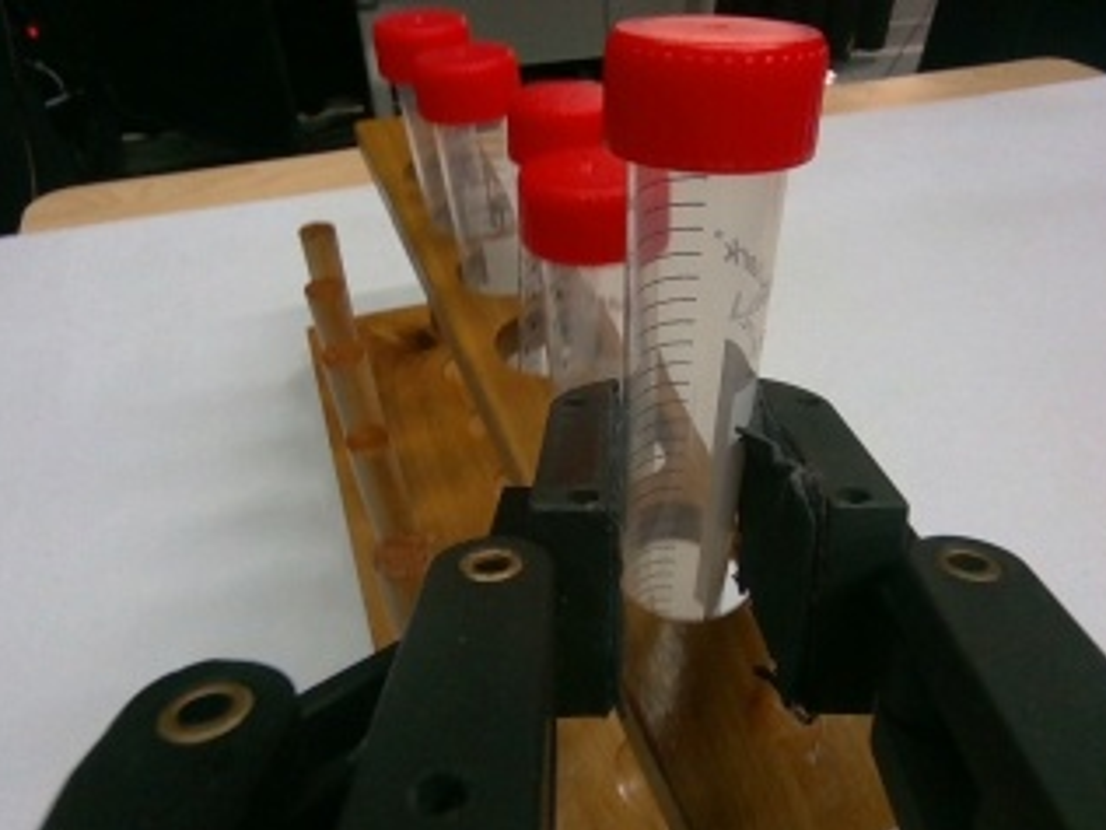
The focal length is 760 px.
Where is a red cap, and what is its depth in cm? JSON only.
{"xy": [712, 78], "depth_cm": 6.4}
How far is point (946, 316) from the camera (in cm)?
32.4
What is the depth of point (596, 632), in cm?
7.9
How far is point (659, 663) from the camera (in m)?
0.088
